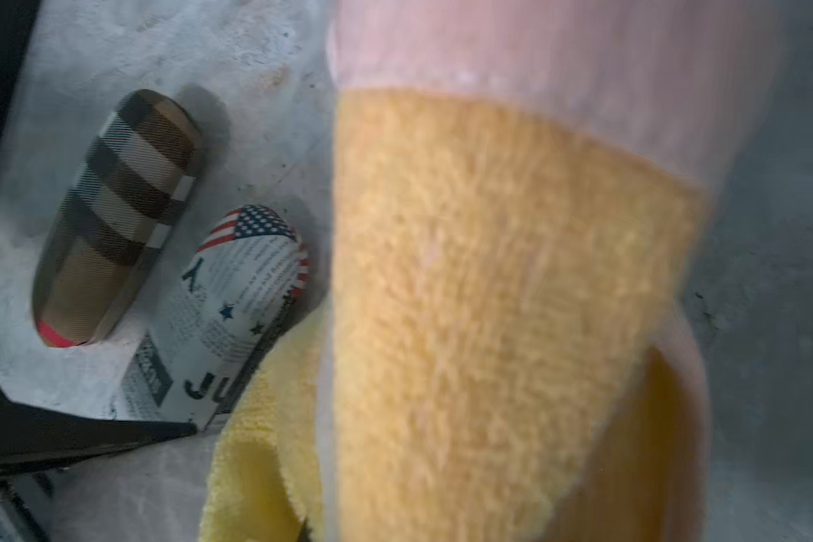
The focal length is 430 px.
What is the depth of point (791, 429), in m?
0.148
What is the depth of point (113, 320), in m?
0.277
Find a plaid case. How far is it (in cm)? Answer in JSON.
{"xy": [122, 207], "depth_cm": 24.6}
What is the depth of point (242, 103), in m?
0.264
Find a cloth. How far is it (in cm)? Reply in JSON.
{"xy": [551, 71], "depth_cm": 5.0}
